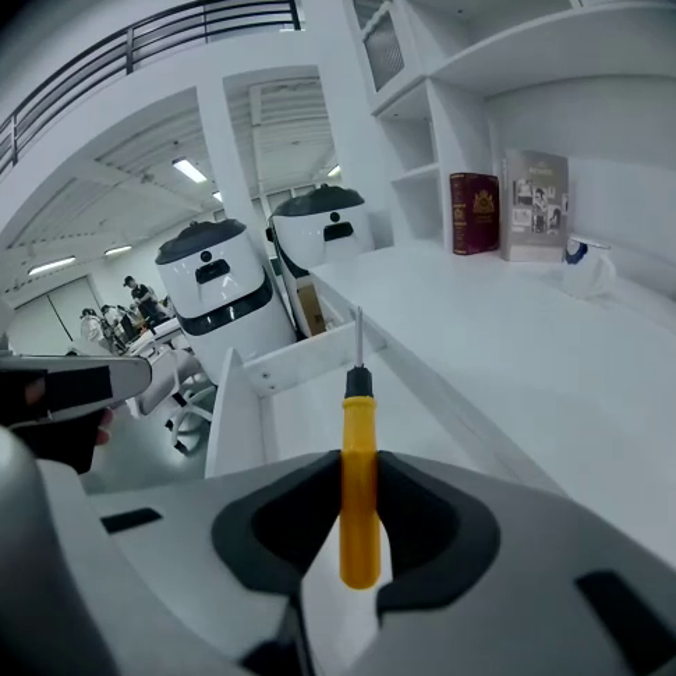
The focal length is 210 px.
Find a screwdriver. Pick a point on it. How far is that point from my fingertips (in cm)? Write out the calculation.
Where the fingertips would meet: at (345, 445), depth ≈ 10.7 cm
Screwdriver: at (358, 450), depth ≈ 10.4 cm
Ahead = object depth − fingertip depth = 10.4 − 10.7 = -0.3 cm
Right of the fingertips ≈ 0.7 cm
Down from the fingertips ≈ 0.2 cm
Straight-line distance = √(ahead² + right² + down²) = √((-0.3)² + 0.7² + 0.2²) = 0.8 cm
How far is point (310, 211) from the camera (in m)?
0.970
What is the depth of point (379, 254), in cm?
71.5
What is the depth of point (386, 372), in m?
0.399
